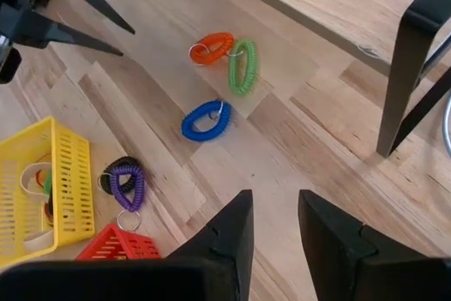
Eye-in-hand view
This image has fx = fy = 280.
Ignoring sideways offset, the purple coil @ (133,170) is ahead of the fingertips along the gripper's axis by 0.192 meters.
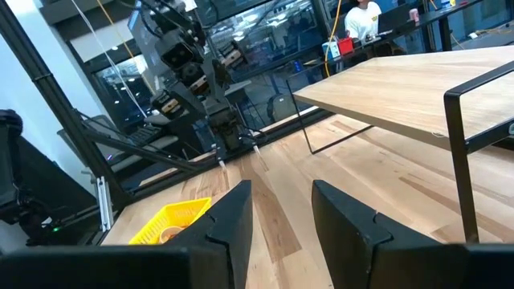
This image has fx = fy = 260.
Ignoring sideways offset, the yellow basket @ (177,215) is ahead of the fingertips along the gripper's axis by 0.311 meters.
